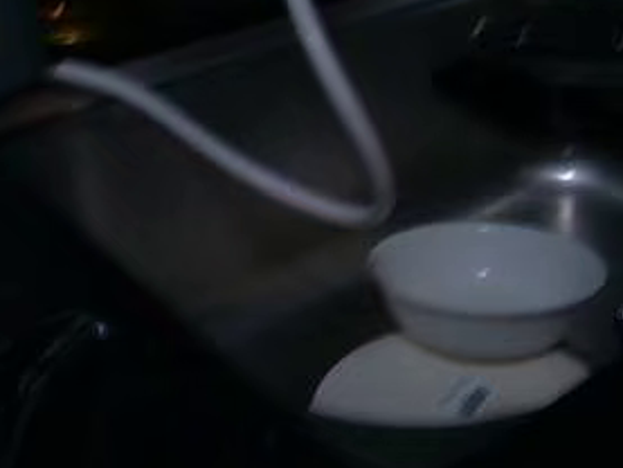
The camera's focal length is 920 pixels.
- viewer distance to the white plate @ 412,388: 21.7 in
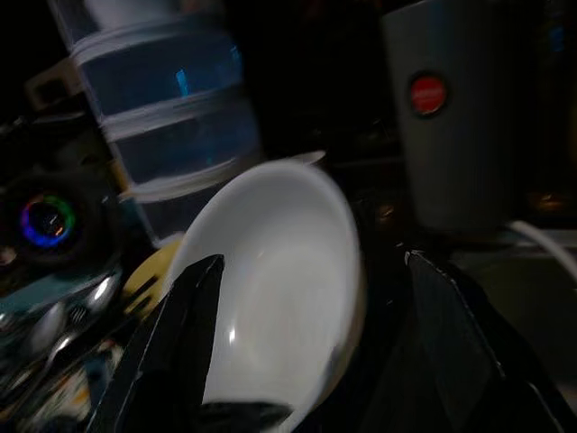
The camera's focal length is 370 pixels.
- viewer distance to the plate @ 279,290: 9.0 in
